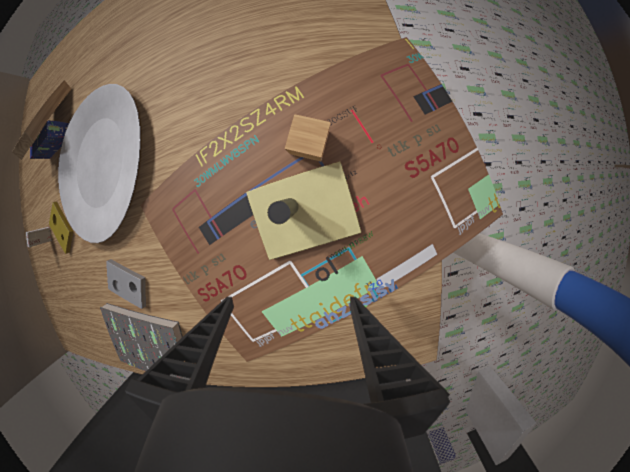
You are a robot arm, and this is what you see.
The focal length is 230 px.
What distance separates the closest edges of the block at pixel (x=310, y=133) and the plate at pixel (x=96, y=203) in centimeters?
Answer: ~19.9 cm
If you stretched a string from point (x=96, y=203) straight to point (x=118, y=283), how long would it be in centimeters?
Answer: ~13.5 cm
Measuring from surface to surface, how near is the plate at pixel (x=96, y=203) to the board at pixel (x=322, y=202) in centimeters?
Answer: ~16.0 cm
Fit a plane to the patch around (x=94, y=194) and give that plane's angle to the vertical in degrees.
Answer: ~90°
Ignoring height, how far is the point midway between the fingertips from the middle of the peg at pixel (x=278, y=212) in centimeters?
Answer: ~4.0 cm
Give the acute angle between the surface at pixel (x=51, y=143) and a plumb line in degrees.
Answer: ~0°
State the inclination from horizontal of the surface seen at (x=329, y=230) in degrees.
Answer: ~0°
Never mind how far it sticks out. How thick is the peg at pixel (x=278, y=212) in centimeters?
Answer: ~1.8 cm
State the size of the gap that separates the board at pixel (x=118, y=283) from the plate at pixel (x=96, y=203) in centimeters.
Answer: ~3.3 cm
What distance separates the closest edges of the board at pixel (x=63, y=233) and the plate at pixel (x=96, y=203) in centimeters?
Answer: ~2.9 cm
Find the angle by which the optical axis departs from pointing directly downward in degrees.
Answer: ~11°
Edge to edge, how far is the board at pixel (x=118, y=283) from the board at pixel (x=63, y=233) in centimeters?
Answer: ~13.2 cm
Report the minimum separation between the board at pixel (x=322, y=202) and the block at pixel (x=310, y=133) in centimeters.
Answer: ~0.7 cm
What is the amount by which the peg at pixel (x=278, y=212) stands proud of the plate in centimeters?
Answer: ~6.5 cm
